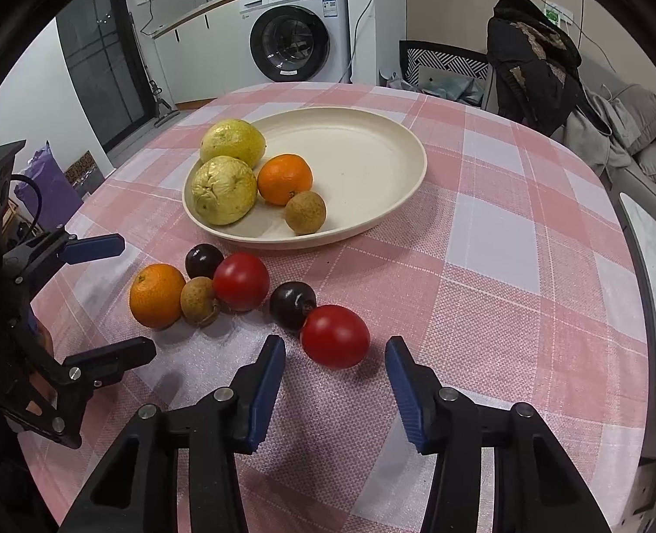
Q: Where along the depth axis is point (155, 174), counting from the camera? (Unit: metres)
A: About 0.266 m
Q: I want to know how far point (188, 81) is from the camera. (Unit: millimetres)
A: About 1561 mm
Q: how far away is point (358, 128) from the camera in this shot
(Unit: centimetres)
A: About 24.4 cm
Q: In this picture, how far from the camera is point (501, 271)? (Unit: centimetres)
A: About 14.6 cm
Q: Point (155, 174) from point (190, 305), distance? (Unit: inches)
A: About 9.5 in
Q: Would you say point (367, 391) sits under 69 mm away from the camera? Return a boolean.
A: False
